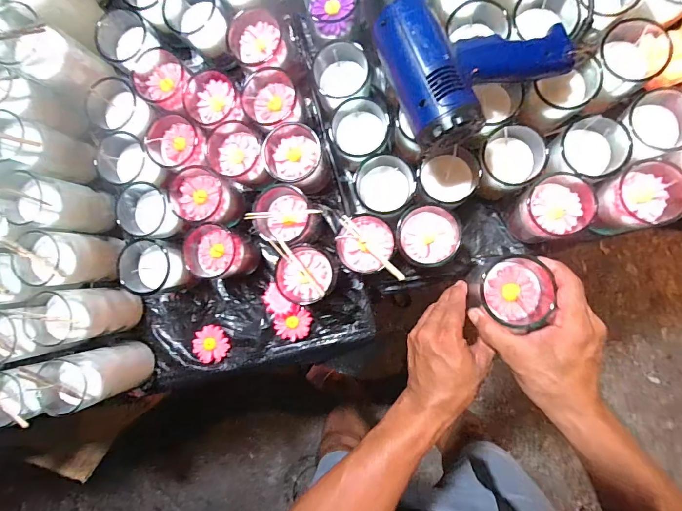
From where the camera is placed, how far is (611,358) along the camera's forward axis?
1.127 m

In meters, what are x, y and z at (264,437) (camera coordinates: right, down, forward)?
(-0.259, 0.613, 1.243)

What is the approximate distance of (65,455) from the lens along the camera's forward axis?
76.8 centimetres

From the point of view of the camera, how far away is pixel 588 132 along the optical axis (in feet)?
1.404

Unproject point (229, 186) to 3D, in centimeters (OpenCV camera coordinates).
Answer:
(-14.9, -9.2, 49.0)

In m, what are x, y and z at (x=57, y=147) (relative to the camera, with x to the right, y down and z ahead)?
(-0.393, -0.150, 0.510)

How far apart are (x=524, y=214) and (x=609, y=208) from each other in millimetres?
93

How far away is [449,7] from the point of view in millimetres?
455

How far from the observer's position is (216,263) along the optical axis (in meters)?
0.471

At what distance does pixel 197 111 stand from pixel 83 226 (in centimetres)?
23.4

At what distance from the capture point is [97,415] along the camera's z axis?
768 mm

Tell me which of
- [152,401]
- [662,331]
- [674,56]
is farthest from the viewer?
[662,331]

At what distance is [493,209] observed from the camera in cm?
50.3

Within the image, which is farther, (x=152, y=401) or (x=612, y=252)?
(x=612, y=252)

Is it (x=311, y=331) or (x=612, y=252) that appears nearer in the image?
(x=311, y=331)

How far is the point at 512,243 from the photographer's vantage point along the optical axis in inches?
19.43

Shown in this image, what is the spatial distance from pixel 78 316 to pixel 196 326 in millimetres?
146

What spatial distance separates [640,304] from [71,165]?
4.720 feet

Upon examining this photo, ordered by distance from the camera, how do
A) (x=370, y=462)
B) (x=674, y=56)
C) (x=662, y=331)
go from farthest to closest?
1. (x=662, y=331)
2. (x=674, y=56)
3. (x=370, y=462)

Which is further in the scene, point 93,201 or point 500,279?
point 93,201

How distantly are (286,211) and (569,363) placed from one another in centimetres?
33.7

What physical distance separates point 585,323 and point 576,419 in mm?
87

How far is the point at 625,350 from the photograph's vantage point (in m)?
1.116
